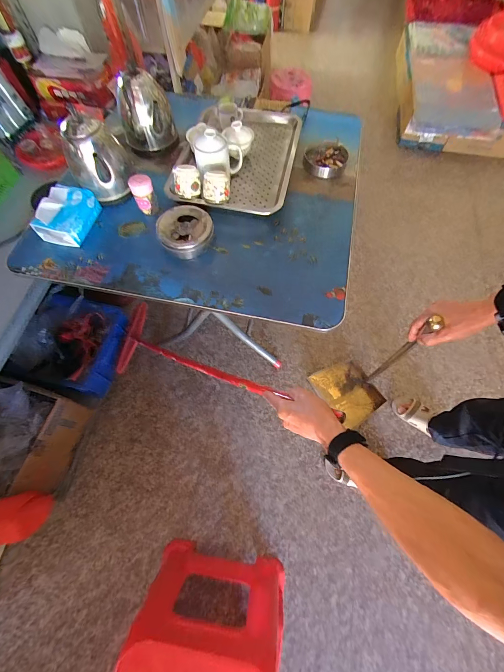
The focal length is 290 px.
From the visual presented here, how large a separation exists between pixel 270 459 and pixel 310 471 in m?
0.163

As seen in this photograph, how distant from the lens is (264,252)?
657mm

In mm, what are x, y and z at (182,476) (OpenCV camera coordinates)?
(-267, 539, 1101)

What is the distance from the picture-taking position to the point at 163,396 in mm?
1225

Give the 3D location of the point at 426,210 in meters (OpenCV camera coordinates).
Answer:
(1.022, -0.736, 1.676)

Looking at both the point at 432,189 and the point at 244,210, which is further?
the point at 432,189

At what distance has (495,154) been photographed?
179.9 centimetres

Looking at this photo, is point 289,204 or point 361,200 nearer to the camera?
point 289,204

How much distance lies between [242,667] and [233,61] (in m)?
2.650

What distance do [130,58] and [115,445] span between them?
4.762 ft

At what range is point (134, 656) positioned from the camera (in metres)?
0.547

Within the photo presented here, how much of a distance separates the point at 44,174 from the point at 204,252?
72.5cm

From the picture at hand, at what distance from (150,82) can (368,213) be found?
1301 mm

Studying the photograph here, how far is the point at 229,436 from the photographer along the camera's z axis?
1.154m

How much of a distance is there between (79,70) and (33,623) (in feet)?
6.110

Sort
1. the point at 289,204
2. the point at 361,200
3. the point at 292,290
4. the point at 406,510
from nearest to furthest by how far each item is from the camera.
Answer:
the point at 406,510, the point at 292,290, the point at 289,204, the point at 361,200

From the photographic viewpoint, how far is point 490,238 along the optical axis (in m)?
1.587

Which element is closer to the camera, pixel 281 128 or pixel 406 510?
pixel 406 510

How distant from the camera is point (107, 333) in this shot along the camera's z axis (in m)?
1.152

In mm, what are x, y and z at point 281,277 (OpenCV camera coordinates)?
(66, -130, 636)

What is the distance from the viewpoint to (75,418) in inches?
40.00

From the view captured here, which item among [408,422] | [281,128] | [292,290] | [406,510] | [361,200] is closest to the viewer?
[406,510]

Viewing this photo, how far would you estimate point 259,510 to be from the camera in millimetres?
1060
